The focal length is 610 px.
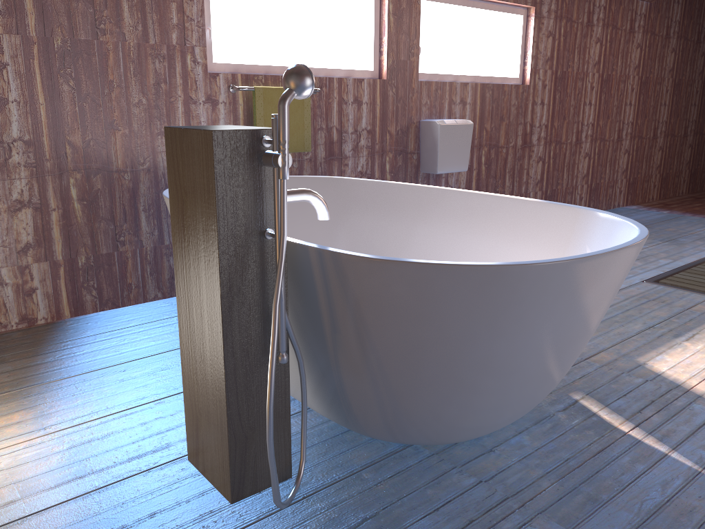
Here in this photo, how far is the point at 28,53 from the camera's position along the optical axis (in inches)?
104

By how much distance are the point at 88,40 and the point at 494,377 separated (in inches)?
93.2

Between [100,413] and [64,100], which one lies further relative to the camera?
[64,100]

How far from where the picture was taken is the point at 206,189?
1414 millimetres

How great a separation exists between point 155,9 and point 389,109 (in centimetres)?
161

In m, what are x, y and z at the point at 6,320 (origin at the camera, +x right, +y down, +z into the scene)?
(-1.59, 0.26, 2.80)

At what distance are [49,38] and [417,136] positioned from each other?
2.35 m

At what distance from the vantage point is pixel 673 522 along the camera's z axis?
1.53m

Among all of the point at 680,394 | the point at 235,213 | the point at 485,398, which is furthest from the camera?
the point at 680,394

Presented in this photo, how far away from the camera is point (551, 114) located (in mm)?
5162

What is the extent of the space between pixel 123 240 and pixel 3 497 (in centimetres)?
165

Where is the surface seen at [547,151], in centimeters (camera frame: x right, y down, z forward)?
(167, -97, 524)

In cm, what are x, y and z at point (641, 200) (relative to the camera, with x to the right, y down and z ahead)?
(308, -68, 652)

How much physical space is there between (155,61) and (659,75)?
5.29 meters

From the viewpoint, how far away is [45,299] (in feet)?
9.49

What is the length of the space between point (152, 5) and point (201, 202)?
6.37 feet

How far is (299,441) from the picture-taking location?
1.89 meters

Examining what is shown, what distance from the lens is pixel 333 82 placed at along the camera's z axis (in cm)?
369

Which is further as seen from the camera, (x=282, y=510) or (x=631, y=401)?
(x=631, y=401)

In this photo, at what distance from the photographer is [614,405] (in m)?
2.13

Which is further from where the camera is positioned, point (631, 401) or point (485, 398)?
point (631, 401)

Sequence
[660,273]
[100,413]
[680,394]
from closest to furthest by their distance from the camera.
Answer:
1. [100,413]
2. [680,394]
3. [660,273]

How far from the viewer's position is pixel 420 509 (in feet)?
5.17
